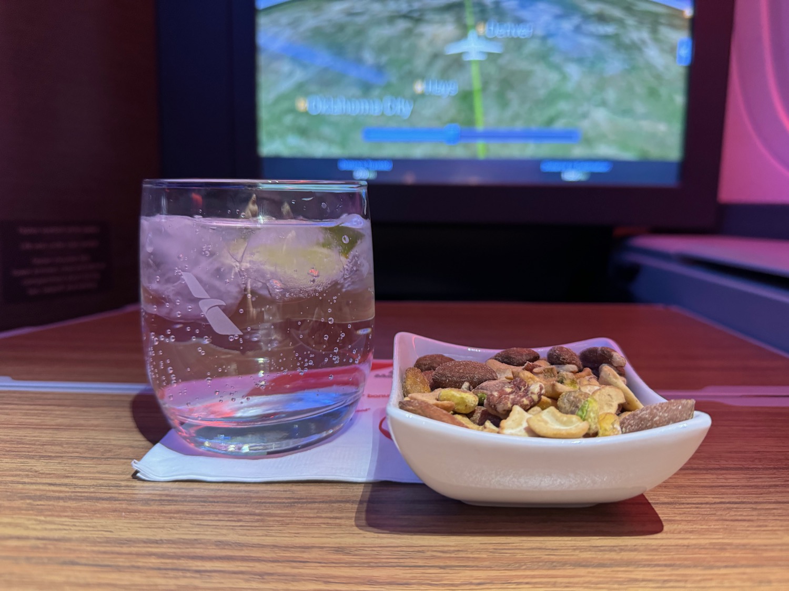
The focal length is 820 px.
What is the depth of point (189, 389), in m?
0.276
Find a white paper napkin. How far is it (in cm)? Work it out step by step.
Pixel: (304, 464)
Edge pixels: (137, 474), (390, 441)
Size in pixels = sqrt((390 - 137)^2 + (474 - 441)^2) = 255 px
Physical size: about 8.8 cm
Depth = focal length * physical size / size in pixels = 820 * 8.8 / 255 = 28.3 cm
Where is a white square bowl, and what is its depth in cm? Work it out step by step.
Pixel: (533, 455)
Edge pixels: (389, 427), (683, 465)
Size in pixels = sqrt((683 - 389)^2 + (465 - 427)^2) = 296 px
Physical size: about 8.4 cm
Depth = focal length * physical size / size in pixels = 820 * 8.4 / 296 = 23.3 cm
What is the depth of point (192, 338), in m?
0.273
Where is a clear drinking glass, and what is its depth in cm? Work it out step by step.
Pixel: (255, 310)
Edge pixels: (249, 182), (263, 452)
Size in pixels = sqrt((263 - 249)^2 + (452 - 182)^2) = 270 px
Physical size: about 9.1 cm
Depth = focal length * physical size / size in pixels = 820 * 9.1 / 270 = 27.6 cm
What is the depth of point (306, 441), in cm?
28.9
